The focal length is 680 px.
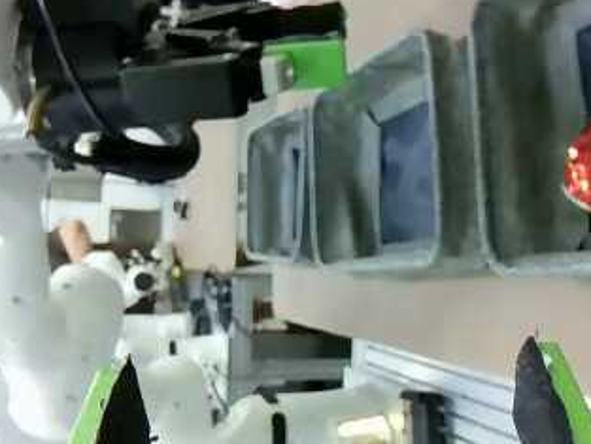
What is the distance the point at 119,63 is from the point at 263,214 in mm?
879

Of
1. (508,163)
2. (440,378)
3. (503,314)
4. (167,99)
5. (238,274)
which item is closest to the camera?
(167,99)

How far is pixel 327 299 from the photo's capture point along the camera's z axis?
1.04 m

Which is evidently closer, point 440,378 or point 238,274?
point 440,378

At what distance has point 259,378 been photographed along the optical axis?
218.1cm

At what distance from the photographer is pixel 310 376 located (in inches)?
87.17

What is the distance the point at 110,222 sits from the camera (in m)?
6.45

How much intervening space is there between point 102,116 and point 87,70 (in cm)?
2.4

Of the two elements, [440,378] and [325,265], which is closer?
[325,265]

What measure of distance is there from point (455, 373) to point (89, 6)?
765 millimetres

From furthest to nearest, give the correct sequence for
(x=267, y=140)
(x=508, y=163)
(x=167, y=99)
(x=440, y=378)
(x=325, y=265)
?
1. (x=267, y=140)
2. (x=440, y=378)
3. (x=325, y=265)
4. (x=508, y=163)
5. (x=167, y=99)

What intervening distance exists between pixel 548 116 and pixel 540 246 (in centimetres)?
10.7

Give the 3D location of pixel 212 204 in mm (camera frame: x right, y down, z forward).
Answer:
(-295, -59, 2447)

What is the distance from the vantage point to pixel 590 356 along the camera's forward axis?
1.626ft

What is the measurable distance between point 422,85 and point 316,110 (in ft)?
0.52

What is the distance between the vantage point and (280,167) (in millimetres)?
1211

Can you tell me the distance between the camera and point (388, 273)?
28.10 inches

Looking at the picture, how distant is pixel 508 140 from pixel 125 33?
31.7 centimetres

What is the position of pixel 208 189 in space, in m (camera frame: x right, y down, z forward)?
(-0.316, -0.115, 2.505)

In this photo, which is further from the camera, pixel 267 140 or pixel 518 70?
pixel 267 140

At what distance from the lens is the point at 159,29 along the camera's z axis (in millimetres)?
346

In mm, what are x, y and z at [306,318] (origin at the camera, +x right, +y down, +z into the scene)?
(18, 156, 1116)

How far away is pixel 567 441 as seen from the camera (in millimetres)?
107
